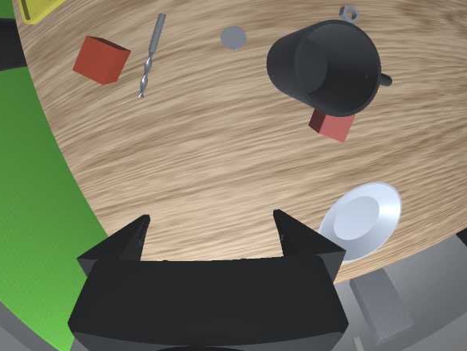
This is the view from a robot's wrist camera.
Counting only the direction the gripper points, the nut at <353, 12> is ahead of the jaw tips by 4.6in.
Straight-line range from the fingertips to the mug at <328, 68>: 7.7in.
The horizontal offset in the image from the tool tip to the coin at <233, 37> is 0.8in to the right.
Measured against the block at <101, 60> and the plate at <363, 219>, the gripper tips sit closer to the block.
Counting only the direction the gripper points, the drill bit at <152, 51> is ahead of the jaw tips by 4.5in.
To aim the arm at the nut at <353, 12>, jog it 5.9in to the right and 6.8in up.
